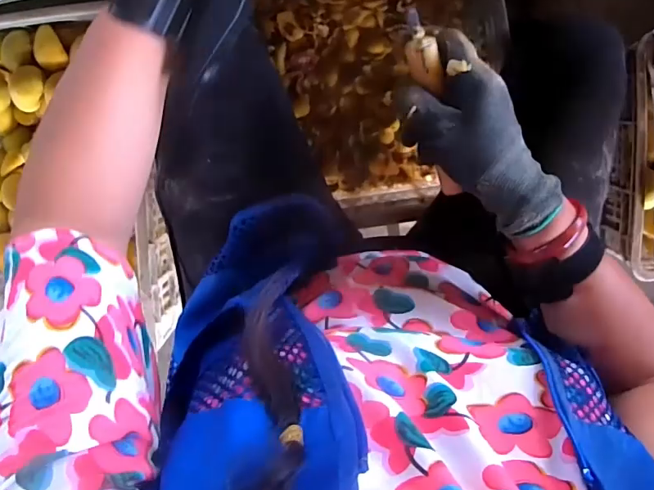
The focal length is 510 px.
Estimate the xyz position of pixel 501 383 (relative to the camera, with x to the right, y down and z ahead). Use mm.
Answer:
(101, 85, 280)

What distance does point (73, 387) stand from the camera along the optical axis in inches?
8.32

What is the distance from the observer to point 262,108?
0.428m

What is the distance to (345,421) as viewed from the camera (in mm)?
241

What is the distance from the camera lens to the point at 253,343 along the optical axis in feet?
0.902

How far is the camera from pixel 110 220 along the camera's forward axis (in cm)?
32.1

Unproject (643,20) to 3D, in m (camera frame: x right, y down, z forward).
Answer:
(0.618, -0.421, 0.770)

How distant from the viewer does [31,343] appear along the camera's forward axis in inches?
8.68

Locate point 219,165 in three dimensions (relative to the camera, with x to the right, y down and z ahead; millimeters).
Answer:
(-88, -64, 405)

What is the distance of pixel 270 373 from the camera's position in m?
0.258

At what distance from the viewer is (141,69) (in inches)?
11.71

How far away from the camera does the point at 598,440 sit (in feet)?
0.738
